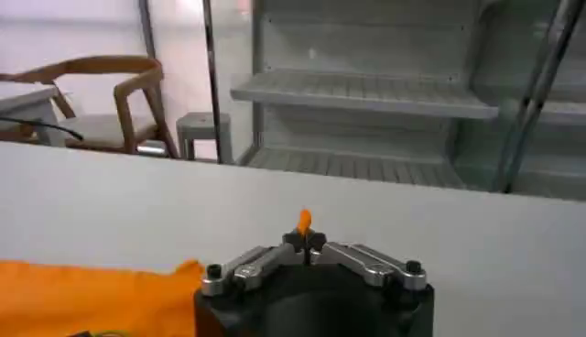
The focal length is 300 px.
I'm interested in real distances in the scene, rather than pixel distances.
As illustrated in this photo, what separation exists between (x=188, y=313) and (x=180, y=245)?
0.255 ft

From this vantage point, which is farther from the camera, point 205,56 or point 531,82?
point 205,56

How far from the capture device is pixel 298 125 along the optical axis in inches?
57.82

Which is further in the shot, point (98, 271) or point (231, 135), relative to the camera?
point (231, 135)

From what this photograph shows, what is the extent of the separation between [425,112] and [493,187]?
33.4cm

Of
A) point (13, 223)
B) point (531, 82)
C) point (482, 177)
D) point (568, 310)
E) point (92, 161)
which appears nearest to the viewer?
point (568, 310)

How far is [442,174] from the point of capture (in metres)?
1.310

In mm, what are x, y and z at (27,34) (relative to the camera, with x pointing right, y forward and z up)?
(-1623, 1817, 844)

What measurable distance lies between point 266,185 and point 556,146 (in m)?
1.069

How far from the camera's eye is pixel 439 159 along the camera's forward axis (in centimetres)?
140.7

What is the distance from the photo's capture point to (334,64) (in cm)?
132.8

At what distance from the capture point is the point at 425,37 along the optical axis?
1214mm

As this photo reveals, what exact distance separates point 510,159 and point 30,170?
114.0 cm

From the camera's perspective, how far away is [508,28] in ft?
3.241

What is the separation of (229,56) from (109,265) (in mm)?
952

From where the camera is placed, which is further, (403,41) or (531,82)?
(403,41)

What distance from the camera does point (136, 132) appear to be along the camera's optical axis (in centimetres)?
139.9

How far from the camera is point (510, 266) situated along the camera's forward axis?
0.266 m

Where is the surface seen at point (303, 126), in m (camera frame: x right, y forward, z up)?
(0.033, 1.466, 0.228)

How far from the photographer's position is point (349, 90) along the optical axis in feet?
3.635

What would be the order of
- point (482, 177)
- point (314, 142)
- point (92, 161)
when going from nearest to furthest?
point (92, 161) → point (482, 177) → point (314, 142)

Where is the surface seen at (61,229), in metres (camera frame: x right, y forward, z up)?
(-0.232, 0.297, -0.054)

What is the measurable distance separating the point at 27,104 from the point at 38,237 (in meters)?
0.691
